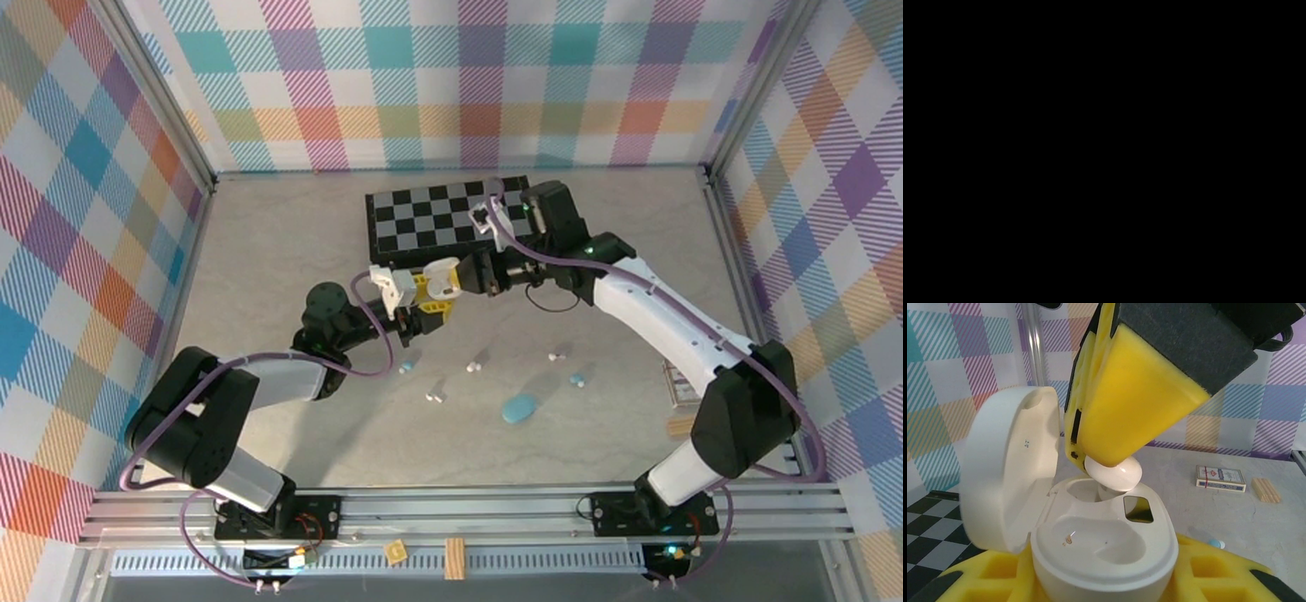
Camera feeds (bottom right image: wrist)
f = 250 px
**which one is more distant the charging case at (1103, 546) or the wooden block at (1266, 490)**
the wooden block

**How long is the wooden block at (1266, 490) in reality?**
6.0 cm

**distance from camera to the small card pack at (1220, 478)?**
47.9 cm

